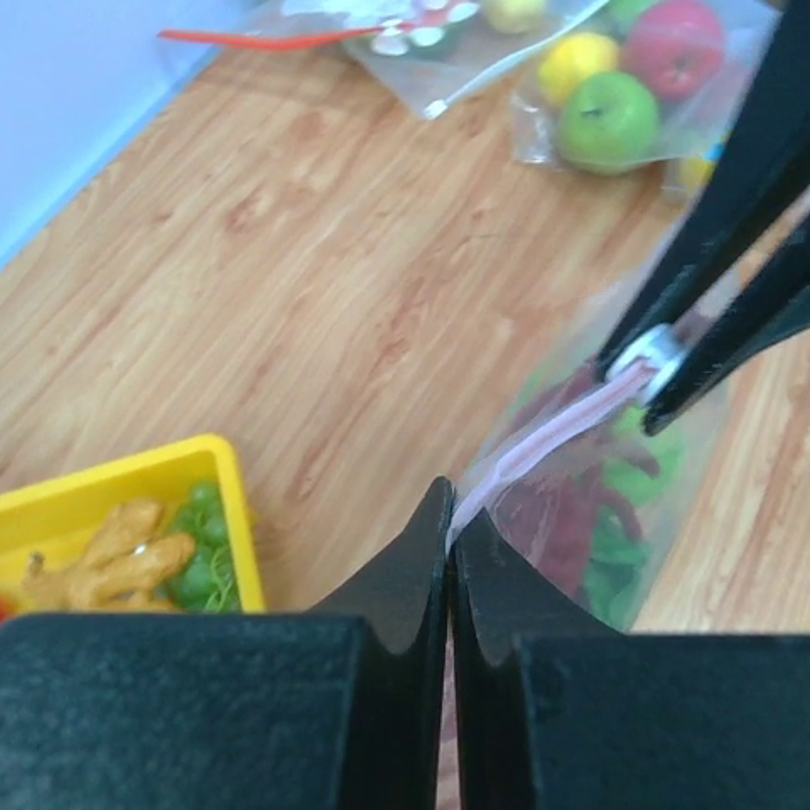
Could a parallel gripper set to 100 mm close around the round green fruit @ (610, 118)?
yes

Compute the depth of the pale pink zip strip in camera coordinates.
approximately 116 mm

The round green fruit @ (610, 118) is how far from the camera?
approximately 525 mm

